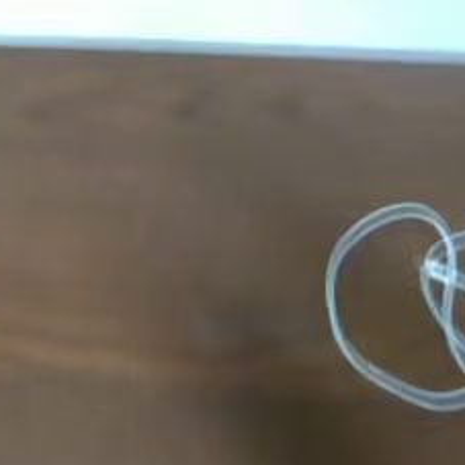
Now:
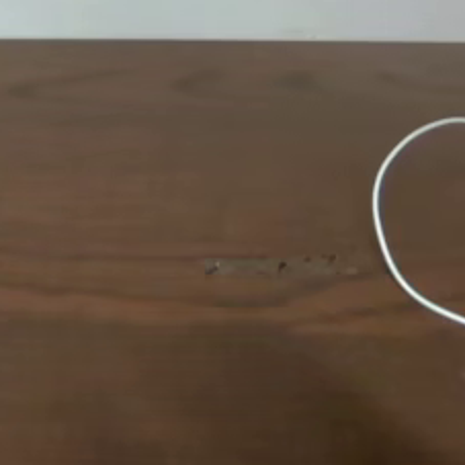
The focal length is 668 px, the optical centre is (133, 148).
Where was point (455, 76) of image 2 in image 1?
[426, 105]
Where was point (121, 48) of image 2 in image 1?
[126, 57]
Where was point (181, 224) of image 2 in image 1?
[174, 278]
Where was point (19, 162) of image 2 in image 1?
[39, 203]
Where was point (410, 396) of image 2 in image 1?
[336, 451]
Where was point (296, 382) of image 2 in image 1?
[253, 436]
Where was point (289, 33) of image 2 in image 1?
[282, 46]
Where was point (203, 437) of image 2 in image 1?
out of view
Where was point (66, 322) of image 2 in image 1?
[83, 377]
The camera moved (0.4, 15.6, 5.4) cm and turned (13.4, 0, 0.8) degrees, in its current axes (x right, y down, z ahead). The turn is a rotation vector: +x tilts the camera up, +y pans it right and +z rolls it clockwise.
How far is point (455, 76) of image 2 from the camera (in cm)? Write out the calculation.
Same point in image 1: (426, 105)
Lens distortion: small
Corrected for the turn = (426, 105) rotated by (-13.4, 0, -0.8) degrees = (430, 258)
Parallax in y = 258 - 76 = 182 px
Pixels from centre = 258 - 148 = 110 px
Depth = (focal length × move down - pixels from centre × move ahead) / parallax = (668 × 15.6 - 110 × 5.4) / 182 = (10420.8 - 594) / 182 = 9826.8 / 182 = 54.0 cm
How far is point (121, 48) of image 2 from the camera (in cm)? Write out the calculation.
Same point in image 1: (126, 57)
Lens distortion: small
Corrected for the turn = (126, 57) rotated by (-13.4, 0, -0.8) degrees = (126, 214)
Parallax in y = 214 - 48 = 166 px
Pixels from centre = 214 - 148 = 66 px
Depth = (focal length × move down - pixels from centre × move ahead) / parallax = (668 × 15.6 - 66 × 5.4) / 166 = (10420.8 - 356.4) / 166 = 10064.4 / 166 = 60.6 cm
